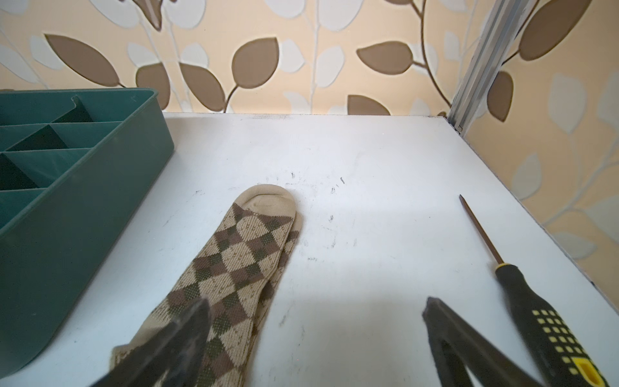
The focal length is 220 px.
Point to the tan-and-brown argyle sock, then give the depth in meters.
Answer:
(234, 264), 0.203 meters

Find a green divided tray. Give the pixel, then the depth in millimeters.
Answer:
(84,187), 191 millimeters

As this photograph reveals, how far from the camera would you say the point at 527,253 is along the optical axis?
0.736ft

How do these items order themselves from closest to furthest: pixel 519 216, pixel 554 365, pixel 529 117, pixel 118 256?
pixel 554 365 → pixel 118 256 → pixel 519 216 → pixel 529 117

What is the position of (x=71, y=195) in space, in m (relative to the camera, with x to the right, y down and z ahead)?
(-0.203, 0.006, 0.179)

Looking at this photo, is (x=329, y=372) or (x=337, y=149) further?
(x=337, y=149)

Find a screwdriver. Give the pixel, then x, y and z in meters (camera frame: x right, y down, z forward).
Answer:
[536, 318], at (0.162, 0.091, 0.160)

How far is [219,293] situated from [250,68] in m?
0.396

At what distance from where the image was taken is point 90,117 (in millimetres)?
318

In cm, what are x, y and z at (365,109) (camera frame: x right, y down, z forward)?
(10.8, -16.1, 48.0)

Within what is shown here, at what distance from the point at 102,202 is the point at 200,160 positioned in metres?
0.139

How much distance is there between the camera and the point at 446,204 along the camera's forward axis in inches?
10.79

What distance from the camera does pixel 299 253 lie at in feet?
0.730

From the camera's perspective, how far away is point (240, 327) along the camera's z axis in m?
0.164

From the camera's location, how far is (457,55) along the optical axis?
16.31 inches

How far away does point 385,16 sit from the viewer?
37.8 cm

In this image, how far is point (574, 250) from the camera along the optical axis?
276 millimetres

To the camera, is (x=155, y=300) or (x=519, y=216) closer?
(x=155, y=300)

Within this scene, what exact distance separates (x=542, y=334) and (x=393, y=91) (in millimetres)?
416

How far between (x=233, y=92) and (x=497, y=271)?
50.3 centimetres
